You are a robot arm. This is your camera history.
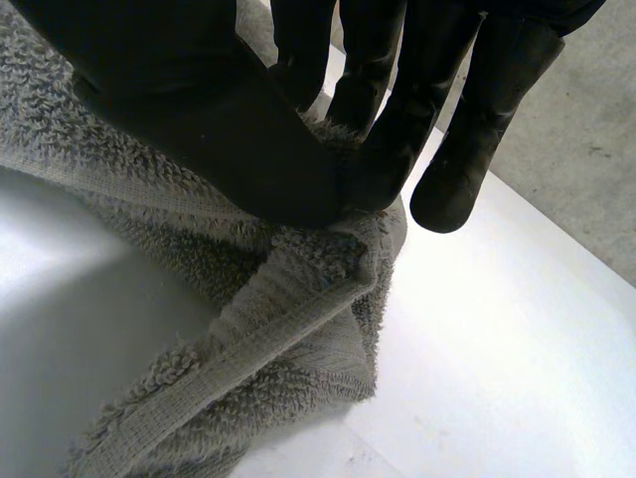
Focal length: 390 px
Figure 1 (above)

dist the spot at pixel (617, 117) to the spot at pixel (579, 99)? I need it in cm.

Around 5.1cm, point to point.

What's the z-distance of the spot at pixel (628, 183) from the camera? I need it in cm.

Roughly 52.8cm from the viewpoint.

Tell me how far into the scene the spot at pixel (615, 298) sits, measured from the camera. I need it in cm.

I'd say 50.0cm.

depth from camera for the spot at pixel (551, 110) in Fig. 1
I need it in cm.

Looks like 53.5cm.

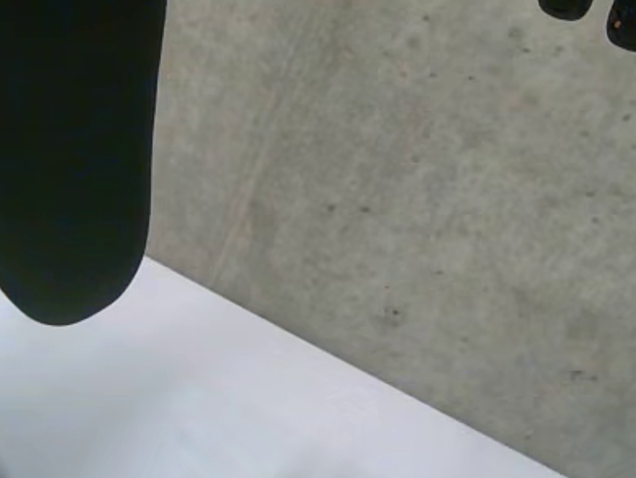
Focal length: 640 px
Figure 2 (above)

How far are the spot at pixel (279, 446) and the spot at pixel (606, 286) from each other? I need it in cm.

Around 36.0cm.

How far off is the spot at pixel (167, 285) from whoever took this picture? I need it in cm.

Somewhere near 74.7cm.

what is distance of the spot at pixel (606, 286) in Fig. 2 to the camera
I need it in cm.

Looks like 64.2cm.

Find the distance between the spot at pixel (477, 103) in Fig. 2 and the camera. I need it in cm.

Somewhere near 64.6cm.

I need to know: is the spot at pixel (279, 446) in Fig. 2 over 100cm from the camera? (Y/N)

N

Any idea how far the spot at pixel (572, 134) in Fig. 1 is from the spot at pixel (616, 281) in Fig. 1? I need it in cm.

About 21.5cm, straight-line.

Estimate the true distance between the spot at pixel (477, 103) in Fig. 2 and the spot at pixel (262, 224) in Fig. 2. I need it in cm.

Looks like 27.8cm.

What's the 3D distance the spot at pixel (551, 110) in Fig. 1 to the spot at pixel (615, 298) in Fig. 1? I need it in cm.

About 26.2cm.

